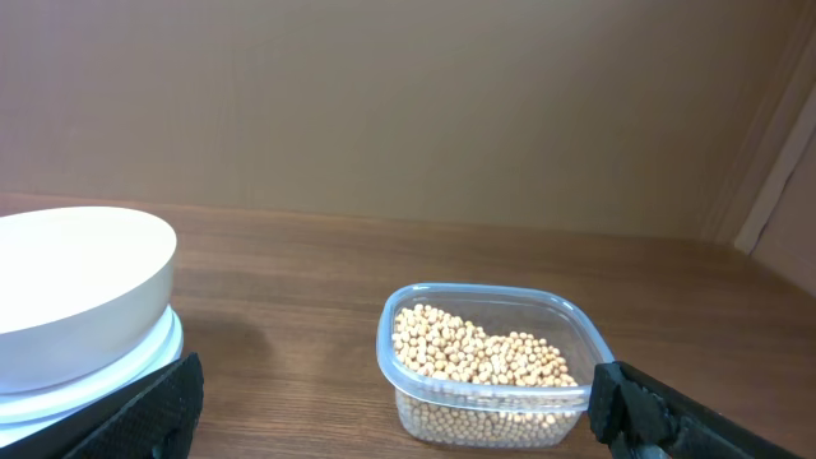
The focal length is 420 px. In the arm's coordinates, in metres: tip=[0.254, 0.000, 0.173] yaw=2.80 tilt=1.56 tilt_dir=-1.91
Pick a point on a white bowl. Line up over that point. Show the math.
White bowl: at (86, 255)
Spot straight below the gripper: below the image
Gap right in the image ≈ -0.264 m
Gap up in the image ≈ 0.233 m
Image right, in the arm's axes = (cos(yaw), sin(yaw)) = (cos(2.80), sin(2.80)) = (-0.942, 0.335)
Image up, in the arm's axes = (-sin(yaw), cos(yaw)) = (-0.335, -0.942)
Move = gap right * image right + gap up * image up = -0.264 * (-0.942, 0.335) + 0.233 * (-0.335, -0.942) = (0.171, -0.308) m
Goal = tip + move = (0.254, 0.000) + (0.171, -0.308) = (0.425, -0.308) m
Distance to move = sqrt(0.171^2 + (-0.308)^2) = 0.352 m
Lined up before the move (within 0.02 m)? 0.352 >= 0.02, so no
